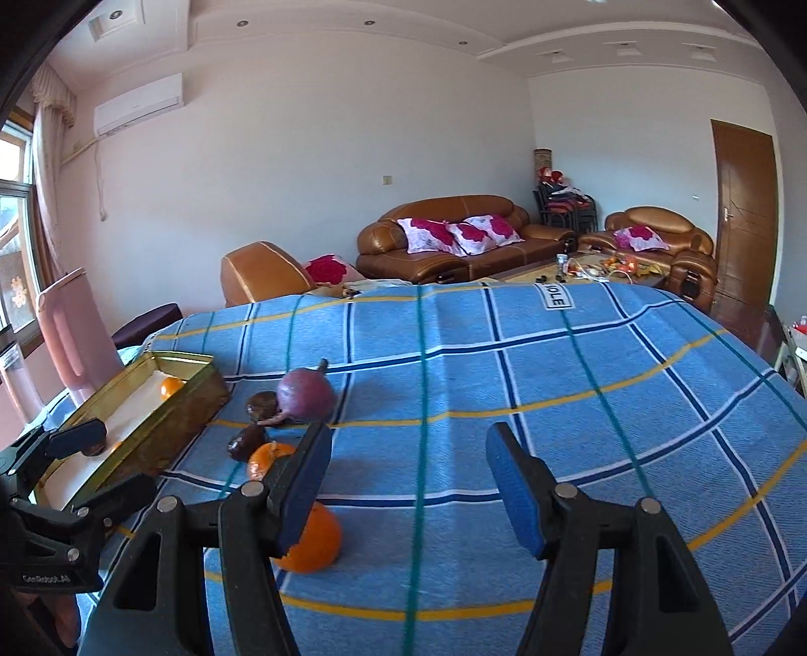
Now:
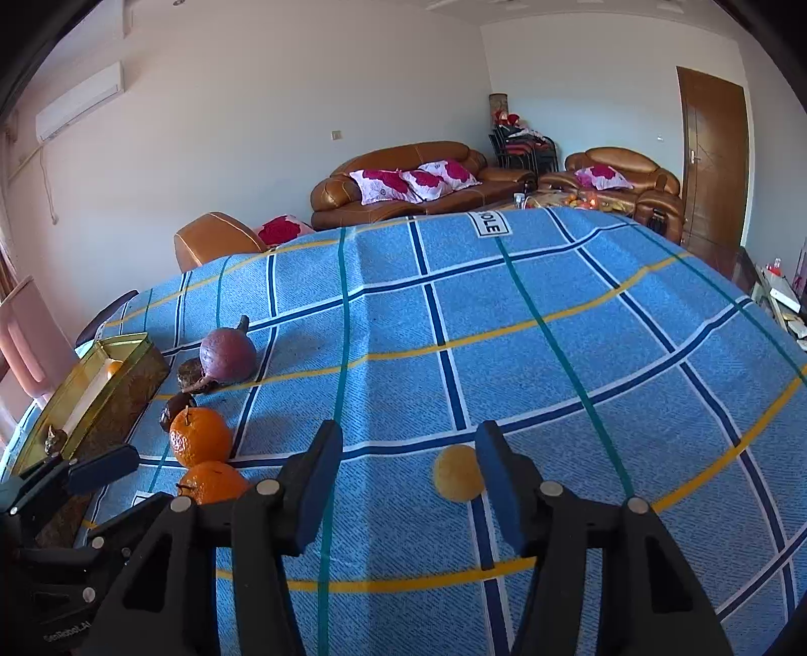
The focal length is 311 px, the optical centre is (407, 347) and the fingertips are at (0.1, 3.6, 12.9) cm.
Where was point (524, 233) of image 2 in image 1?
[585, 307]
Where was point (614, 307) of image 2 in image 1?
[660, 380]
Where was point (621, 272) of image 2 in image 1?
[667, 348]
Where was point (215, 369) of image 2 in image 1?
[296, 407]
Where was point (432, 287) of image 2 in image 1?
[504, 354]
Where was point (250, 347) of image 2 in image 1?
[330, 390]
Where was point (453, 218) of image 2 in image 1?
[523, 288]
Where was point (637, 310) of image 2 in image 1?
[679, 383]
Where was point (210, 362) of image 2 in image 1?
[291, 399]
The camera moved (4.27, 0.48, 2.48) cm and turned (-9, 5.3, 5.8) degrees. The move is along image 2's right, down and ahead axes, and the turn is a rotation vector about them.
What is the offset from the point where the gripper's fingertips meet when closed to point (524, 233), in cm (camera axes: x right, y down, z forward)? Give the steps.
Same point in image 1: (585, 307)
Lens distortion: too large to triangulate
Depth by eye ≈ 28.0 cm
Right of the camera ≈ 11.8 cm
Down from the camera ≈ -11.5 cm
From the fingertips = (right, down, depth) − fingertips = (11.8, -11.5, 28.0) − (0.1, 3.6, 12.9) = (11.7, -15.1, 15.1) cm
Between the fingers? no
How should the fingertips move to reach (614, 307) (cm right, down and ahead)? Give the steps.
Same point in image 1: (660, 380)
Lens distortion: too large to triangulate
Depth by eye ≈ 20.1 cm
Right of the camera ≈ 16.1 cm
Down from the camera ≈ -3.1 cm
From the fingertips = (right, down, depth) − fingertips = (16.1, -3.1, 20.1) − (0.1, 3.6, 12.9) = (16.0, -6.7, 7.2) cm
Between the fingers? no
